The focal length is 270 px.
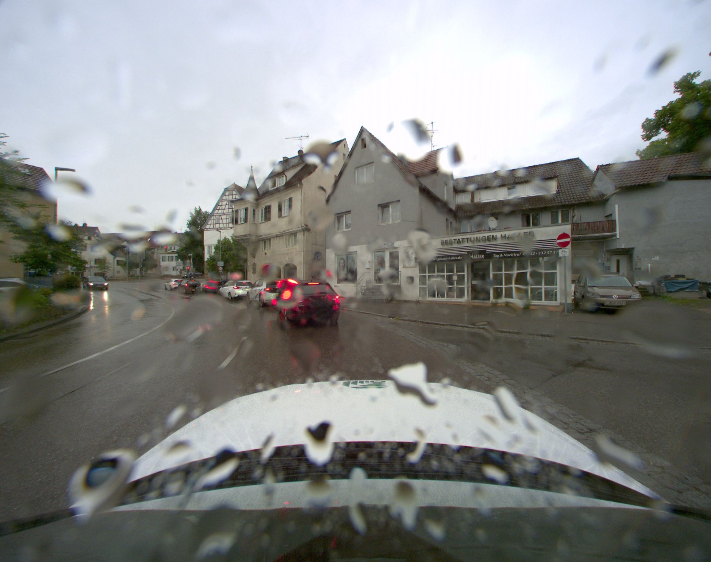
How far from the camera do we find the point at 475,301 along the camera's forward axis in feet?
45.7

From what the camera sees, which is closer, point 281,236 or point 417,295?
point 417,295

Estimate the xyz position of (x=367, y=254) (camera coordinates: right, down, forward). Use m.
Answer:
(0.50, -1.68, 17.97)

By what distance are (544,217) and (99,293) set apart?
156 ft

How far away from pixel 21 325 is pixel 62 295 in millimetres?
3656

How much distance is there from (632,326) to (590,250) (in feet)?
47.6

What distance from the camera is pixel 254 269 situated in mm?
27386

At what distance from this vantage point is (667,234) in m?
16.9

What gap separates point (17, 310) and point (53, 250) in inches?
157

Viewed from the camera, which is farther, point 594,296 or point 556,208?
point 556,208

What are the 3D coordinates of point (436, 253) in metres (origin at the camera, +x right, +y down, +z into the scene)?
(4.35, -1.43, 15.21)

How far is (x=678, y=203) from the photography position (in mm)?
16643

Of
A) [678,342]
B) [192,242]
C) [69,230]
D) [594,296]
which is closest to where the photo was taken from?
[678,342]

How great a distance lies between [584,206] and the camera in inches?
777

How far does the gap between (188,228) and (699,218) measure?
87.4 m

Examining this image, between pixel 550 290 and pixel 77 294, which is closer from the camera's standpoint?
pixel 550 290

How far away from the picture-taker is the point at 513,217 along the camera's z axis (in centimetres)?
2177

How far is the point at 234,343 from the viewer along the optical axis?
260 inches

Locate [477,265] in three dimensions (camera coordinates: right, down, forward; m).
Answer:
(8.08, -0.96, 18.39)

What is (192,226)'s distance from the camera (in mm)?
69415

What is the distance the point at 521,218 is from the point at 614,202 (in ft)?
18.1

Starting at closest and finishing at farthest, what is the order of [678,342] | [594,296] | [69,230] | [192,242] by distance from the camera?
[678,342], [594,296], [69,230], [192,242]

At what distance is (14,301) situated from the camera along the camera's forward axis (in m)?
9.54
